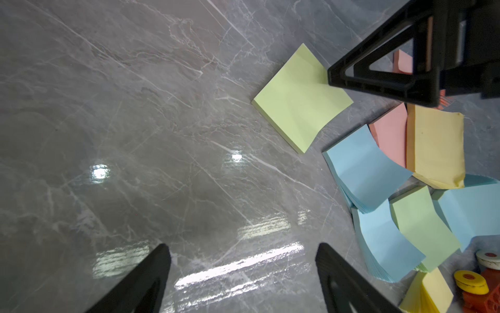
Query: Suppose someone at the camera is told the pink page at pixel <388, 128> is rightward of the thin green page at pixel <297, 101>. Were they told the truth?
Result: Yes.
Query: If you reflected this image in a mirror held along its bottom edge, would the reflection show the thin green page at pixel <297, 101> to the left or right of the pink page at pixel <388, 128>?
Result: Left.
